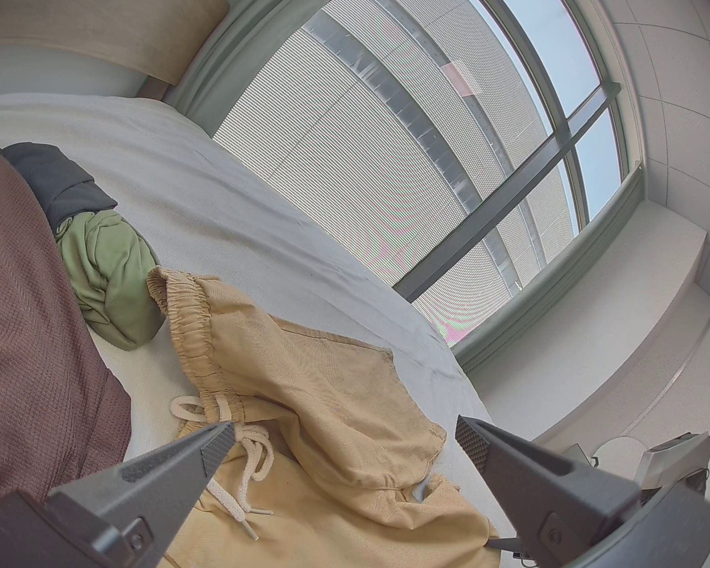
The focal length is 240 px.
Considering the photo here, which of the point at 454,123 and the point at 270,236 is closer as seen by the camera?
the point at 270,236

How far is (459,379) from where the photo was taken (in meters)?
1.018

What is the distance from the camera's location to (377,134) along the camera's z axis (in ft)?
3.521

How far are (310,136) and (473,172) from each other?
0.950 metres

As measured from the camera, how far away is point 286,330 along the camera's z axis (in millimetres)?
315

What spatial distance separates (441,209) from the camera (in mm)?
1369

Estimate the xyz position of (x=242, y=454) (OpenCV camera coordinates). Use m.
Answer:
(-0.082, 0.125, 0.138)

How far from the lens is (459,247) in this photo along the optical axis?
54.78 inches

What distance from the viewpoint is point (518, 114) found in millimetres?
1144

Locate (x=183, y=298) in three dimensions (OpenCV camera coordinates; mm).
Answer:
(-119, 8, 142)

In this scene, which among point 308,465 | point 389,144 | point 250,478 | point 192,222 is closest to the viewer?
point 250,478

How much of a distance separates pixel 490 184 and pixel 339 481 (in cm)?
168.2

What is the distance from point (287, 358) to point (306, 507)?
129 millimetres

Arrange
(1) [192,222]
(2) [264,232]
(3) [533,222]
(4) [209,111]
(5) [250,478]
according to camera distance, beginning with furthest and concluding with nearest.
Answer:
(3) [533,222], (4) [209,111], (2) [264,232], (1) [192,222], (5) [250,478]

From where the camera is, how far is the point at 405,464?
10.60 inches

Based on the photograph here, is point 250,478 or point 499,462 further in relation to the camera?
point 250,478

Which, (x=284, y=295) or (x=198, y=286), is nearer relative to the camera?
(x=198, y=286)

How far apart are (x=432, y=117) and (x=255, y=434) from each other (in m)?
1.437

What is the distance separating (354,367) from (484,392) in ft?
6.500

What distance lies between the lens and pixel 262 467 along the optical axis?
0.454 feet

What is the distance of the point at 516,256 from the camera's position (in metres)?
1.560

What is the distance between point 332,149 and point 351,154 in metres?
0.097

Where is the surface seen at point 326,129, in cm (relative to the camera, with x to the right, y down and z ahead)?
(-12.5, -72.4, 100.6)
